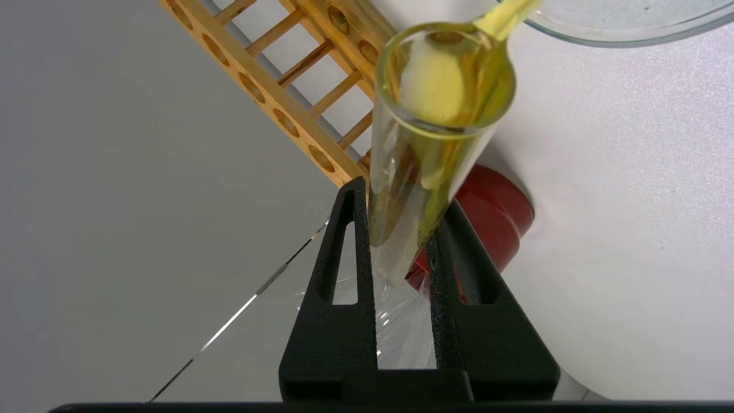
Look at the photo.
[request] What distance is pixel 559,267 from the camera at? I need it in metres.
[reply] 0.298 metres
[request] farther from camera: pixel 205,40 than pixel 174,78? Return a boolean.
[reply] False
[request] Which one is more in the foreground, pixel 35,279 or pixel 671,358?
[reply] Pixel 671,358
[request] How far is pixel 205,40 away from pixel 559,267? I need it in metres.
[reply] 0.303 metres
